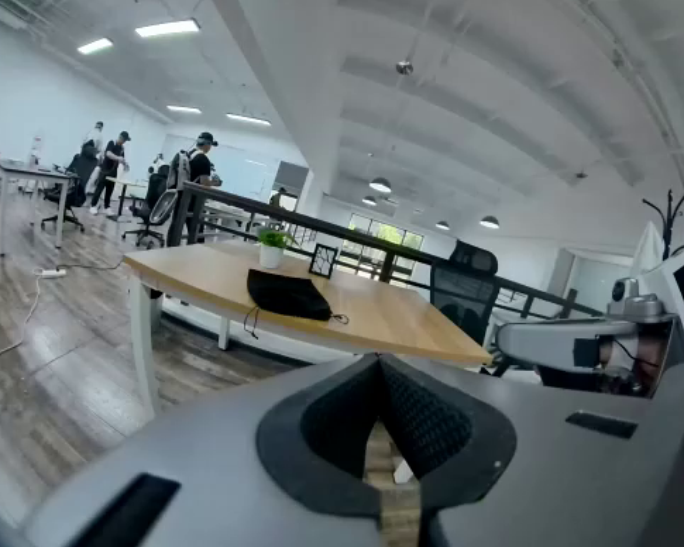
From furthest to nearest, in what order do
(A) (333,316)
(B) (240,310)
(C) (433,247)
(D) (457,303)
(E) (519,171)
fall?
(C) (433,247), (E) (519,171), (D) (457,303), (A) (333,316), (B) (240,310)

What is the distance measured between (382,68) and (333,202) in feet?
15.139

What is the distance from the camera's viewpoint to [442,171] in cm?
450.6

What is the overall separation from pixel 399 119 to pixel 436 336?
4350 millimetres

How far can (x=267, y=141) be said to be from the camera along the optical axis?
15.648 ft

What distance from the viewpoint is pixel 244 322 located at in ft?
1.766

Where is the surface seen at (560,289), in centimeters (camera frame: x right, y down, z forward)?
(577.9, 59.3, 397.4)

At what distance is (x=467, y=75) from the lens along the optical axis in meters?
1.848

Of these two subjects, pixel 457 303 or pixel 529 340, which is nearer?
pixel 529 340

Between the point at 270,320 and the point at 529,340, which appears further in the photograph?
the point at 270,320

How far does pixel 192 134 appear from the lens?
14.931ft

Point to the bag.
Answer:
(286, 293)

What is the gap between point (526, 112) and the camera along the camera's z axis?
1.908 m

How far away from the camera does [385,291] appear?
3.688 ft

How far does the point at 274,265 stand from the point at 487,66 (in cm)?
328.3

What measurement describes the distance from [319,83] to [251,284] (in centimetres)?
317.2

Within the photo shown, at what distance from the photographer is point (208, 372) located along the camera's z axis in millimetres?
1166

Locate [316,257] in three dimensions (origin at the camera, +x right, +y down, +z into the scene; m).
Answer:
(-0.124, -0.078, 1.034)
